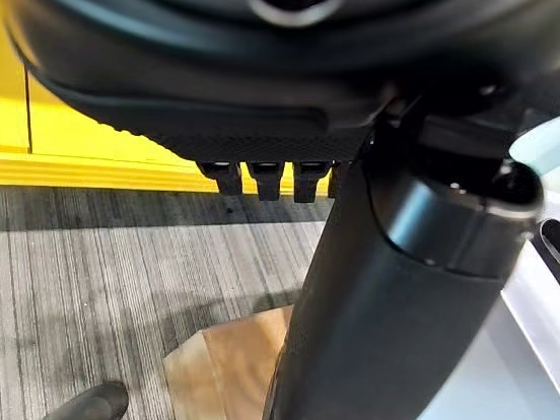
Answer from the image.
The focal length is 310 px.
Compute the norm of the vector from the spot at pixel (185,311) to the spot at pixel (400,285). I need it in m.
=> 0.565
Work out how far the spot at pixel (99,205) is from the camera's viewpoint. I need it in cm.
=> 61.3
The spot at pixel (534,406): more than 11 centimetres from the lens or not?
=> yes
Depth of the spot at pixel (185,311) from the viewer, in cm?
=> 57.1
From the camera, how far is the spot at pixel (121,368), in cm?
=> 47.9
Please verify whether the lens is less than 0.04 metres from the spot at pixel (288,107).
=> no
